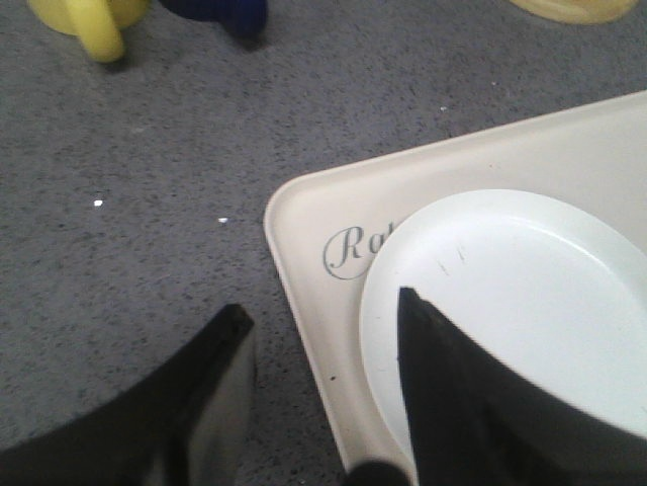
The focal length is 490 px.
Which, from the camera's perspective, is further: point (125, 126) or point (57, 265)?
point (125, 126)

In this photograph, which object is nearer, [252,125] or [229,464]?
[229,464]

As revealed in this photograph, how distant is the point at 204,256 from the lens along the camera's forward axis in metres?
0.29

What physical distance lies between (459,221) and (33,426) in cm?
25.2

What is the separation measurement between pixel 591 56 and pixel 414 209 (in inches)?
8.44

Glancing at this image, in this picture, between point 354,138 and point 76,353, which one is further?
point 354,138

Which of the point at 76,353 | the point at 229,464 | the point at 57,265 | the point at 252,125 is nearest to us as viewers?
the point at 229,464

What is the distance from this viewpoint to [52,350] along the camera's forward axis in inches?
10.21

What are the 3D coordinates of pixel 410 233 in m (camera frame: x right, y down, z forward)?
(0.051, 0.008, 0.290)

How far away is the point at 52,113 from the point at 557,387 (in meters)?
0.35

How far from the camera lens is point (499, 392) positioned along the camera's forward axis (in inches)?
3.10

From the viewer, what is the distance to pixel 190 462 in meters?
0.07

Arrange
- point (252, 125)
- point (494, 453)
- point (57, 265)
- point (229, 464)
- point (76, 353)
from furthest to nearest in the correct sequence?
point (252, 125) → point (57, 265) → point (76, 353) → point (229, 464) → point (494, 453)

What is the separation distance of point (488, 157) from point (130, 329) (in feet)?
0.81

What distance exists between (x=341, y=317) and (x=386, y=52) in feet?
0.70

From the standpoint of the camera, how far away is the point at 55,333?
26.4 cm

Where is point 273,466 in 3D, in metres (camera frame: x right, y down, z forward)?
(-0.025, 0.119, 0.243)

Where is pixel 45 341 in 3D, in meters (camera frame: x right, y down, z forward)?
(-0.145, 0.063, 0.261)

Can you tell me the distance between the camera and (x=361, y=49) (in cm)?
38.1

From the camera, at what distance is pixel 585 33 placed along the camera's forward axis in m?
0.41

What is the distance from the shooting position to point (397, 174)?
324 mm

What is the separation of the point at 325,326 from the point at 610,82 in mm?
295

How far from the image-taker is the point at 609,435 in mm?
66
